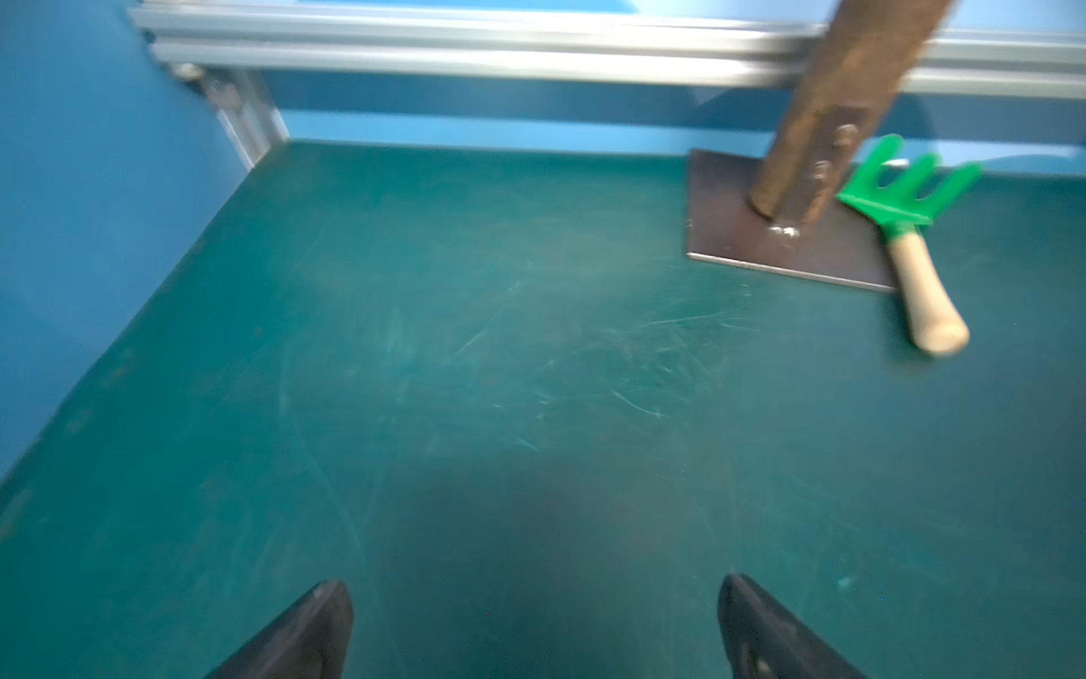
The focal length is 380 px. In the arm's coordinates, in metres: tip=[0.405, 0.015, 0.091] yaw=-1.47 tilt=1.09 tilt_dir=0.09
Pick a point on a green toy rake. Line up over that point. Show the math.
Green toy rake: at (905, 206)
Spot straight below the gripper: (534, 605)
Offset right in the picture ≈ 0.266 m
Offset up in the picture ≈ 0.227 m
Picture right, in the arm's axes = (cos(yaw), sin(yaw)) = (cos(-1.47), sin(-1.47)) = (0.101, -0.995)
Picture up, in the arm's axes = (-sin(yaw), cos(yaw)) = (0.995, 0.101)
Move = offset right · picture right + offset up · picture up = 0.266 · (0.101, -0.995) + 0.227 · (0.995, 0.101) = (0.253, -0.242) m
New position = tip + move = (0.405, 0.015) + (0.253, -0.242) = (0.658, -0.227) m
Distance to move = √(0.253² + (-0.242)²) = 0.350 m
Lined up before the move (within 0.02 m)? 0.350 ≥ 0.02, so no
